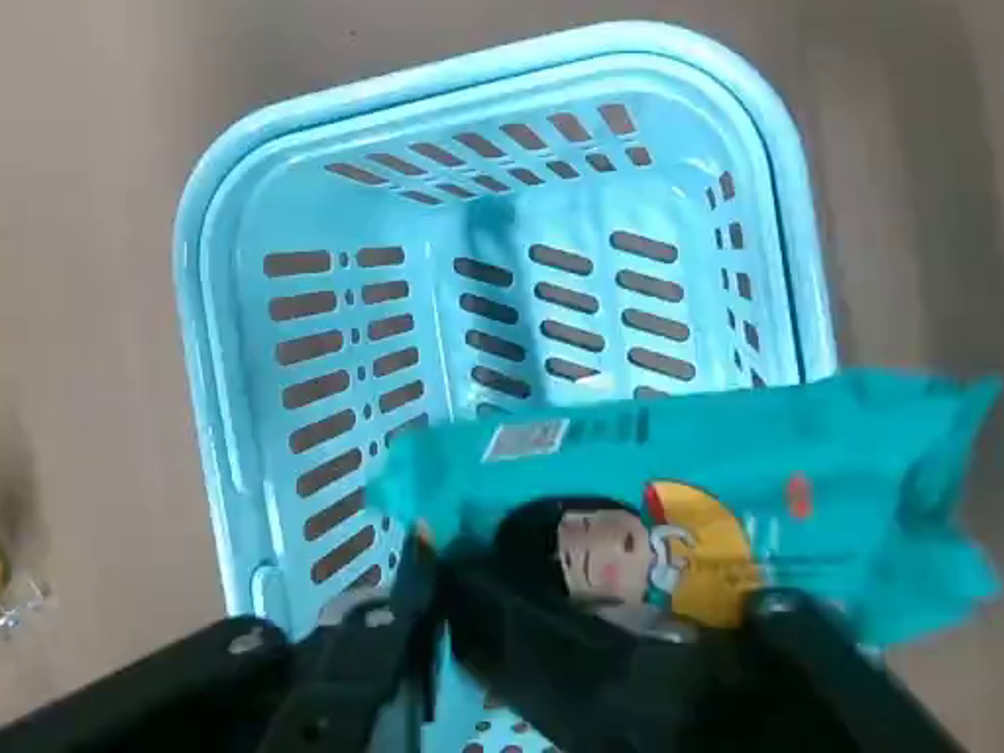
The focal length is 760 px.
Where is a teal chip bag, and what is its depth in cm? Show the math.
Position in the image: (680, 502)
Opposite edges: (372, 502), (953, 508)
Size in pixels = sqrt((953 - 372)^2 + (508 - 502)^2) = 581 px
Physical size: about 10.0 cm
Distance = focal length * physical size / size in pixels = 760 * 10.0 / 581 = 13.1 cm
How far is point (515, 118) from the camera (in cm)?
28.7
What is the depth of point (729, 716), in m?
0.089
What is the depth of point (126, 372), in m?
0.540
